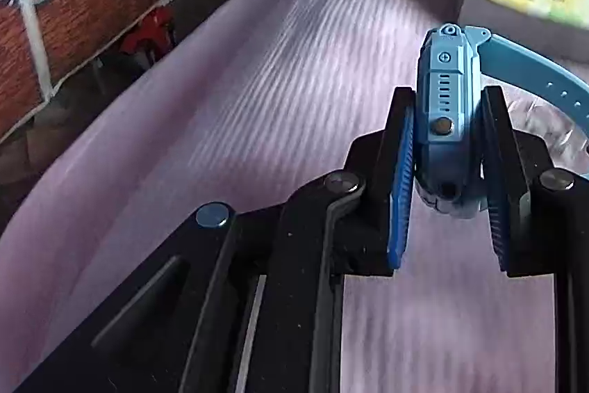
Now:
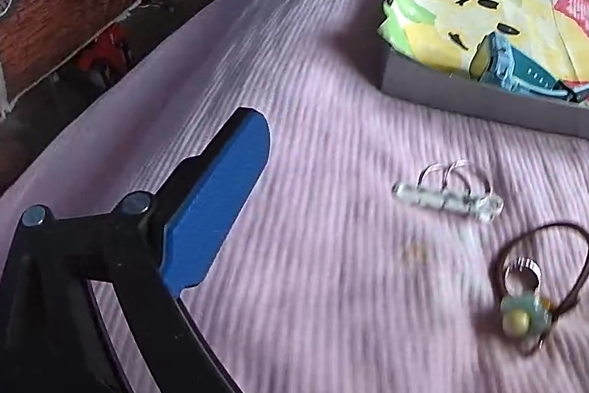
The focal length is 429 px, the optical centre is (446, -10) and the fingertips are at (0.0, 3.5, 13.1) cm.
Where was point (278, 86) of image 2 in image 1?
[355, 27]
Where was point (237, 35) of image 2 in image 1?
out of view
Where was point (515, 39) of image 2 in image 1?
out of view
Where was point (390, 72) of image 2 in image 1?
[466, 11]
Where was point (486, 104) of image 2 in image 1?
[561, 42]
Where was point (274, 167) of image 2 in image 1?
[359, 98]
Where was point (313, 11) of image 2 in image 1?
out of view
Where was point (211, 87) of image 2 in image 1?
[282, 36]
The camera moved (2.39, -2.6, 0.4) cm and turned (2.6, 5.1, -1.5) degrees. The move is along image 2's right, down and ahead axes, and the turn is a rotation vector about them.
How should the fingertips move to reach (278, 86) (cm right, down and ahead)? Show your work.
Same point in image 1: (355, 27)
Lens distortion: too large to triangulate
Depth by eye ~ 23.3 cm
Right of the camera ~ -9.8 cm
Down from the camera ~ 5.6 cm
Offset = (right, down, depth) - fingertips = (-9.8, 5.6, 23.3) - (0.0, 3.5, 13.1) = (-9.8, 2.1, 10.2) cm
Is that point where the fingertips would close? no
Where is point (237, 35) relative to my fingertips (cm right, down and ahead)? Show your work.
Same point in image 1: out of view, so can't triangulate
Depth by eye ~ 31.2 cm
Right of the camera ~ -16.7 cm
Down from the camera ~ 3.5 cm
Offset = (right, down, depth) - fingertips = (-16.7, 3.5, 31.2) - (0.0, 3.5, 13.1) = (-16.7, 0.0, 18.1) cm
Is that point where the fingertips would close? no
